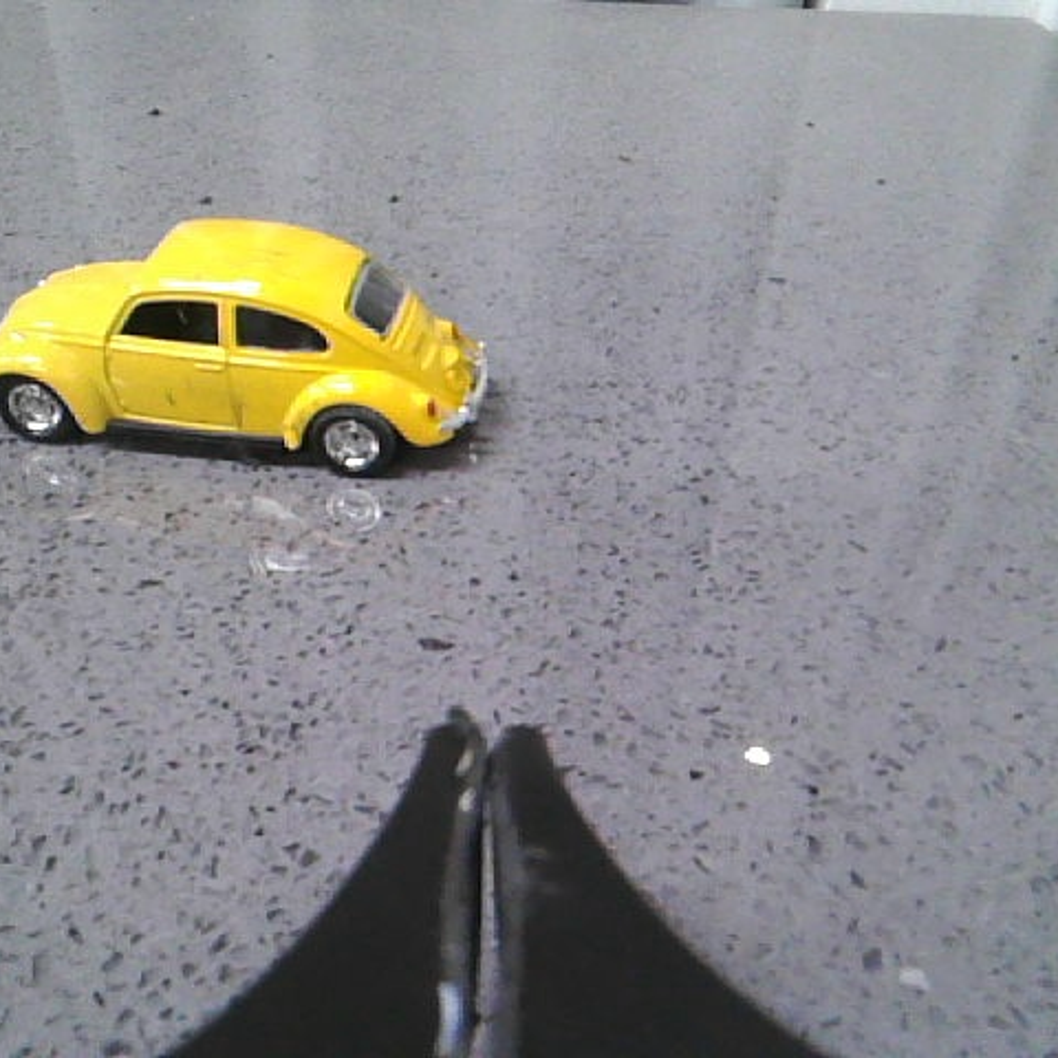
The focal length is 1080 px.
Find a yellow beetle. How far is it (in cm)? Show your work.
Pixel: (252, 329)
Endpoints: (6, 315), (486, 367)
Apparent size = sqrt((486 - 6)**2 + (367 - 315)**2) = 483 px
Real size ~ 10.5 cm
Depth = focal length * real size / apparent size = 1080 * 10.5 / 483 = 23.5 cm
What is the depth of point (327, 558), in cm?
21.1
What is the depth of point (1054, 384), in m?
0.272
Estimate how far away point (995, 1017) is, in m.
0.141
